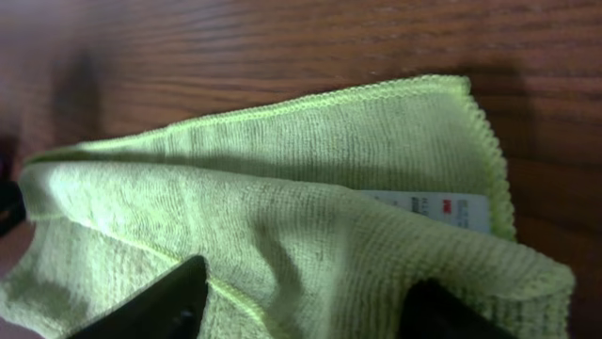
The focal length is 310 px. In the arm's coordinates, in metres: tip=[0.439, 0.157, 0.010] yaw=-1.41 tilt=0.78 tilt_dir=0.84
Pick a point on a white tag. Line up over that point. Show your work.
White tag: at (456, 208)
Spot straight below the gripper: (298, 280)
Gap right in the image ≈ 0.045 m
Gap up in the image ≈ 0.022 m
Image right, in the arm's axes = (cos(yaw), sin(yaw)) = (cos(-1.41), sin(-1.41)) = (0.160, -0.987)
Image up, in the arm's axes = (-sin(yaw), cos(yaw)) = (0.987, 0.160)
Move = gap right × image right + gap up × image up = 0.045 × (0.160, -0.987) + 0.022 × (0.987, 0.160) = (0.029, -0.041) m
Goal = tip + move = (0.439, 0.157) + (0.029, -0.041) = (0.468, 0.116) m
Length of the move = √(0.029² + (-0.041)²) = 0.050 m
Already lined up (within 0.02 m)? 0.050 ≥ 0.02, so no
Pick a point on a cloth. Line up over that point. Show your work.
Cloth: at (229, 187)
Spot straight below the gripper: (298, 280)
Gap right in the image ≈ -0.028 m
Gap up in the image ≈ 0.029 m
Image right, in the arm's axes = (cos(yaw), sin(yaw)) = (cos(-1.41), sin(-1.41)) = (0.160, -0.987)
Image up, in the arm's axes = (-sin(yaw), cos(yaw)) = (0.987, 0.160)
Move = gap right × image right + gap up × image up = -0.028 × (0.160, -0.987) + 0.029 × (0.987, 0.160) = (0.024, 0.032) m
Goal = tip + move = (0.439, 0.157) + (0.024, 0.032) = (0.463, 0.189) m
Length of the move = √(0.024² + 0.032²) = 0.040 m
Already lined up (within 0.02 m)? 0.040 ≥ 0.02, so no
